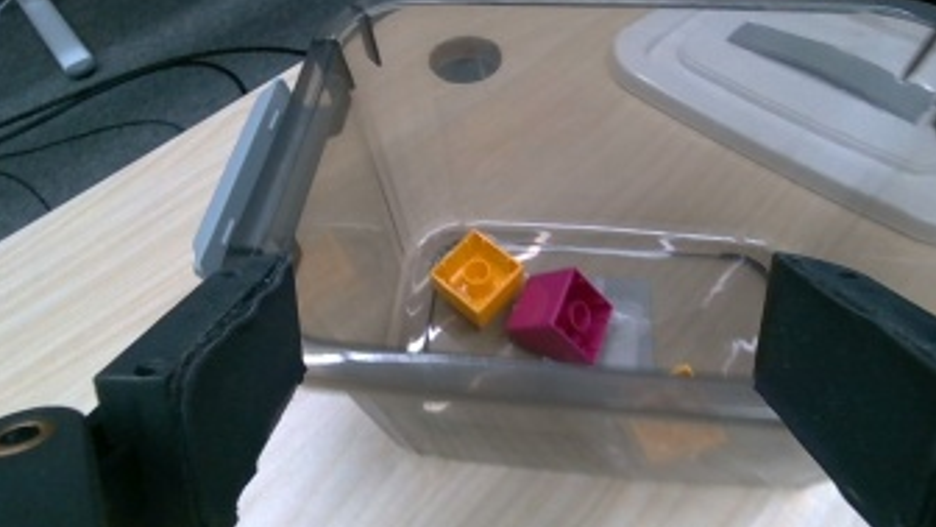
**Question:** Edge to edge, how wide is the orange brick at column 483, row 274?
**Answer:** Edge to edge, the orange brick at column 483, row 274 spans 3.7 cm.

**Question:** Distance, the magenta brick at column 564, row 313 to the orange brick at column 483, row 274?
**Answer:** From the magenta brick at column 564, row 313 to the orange brick at column 483, row 274 it is 4.4 cm.

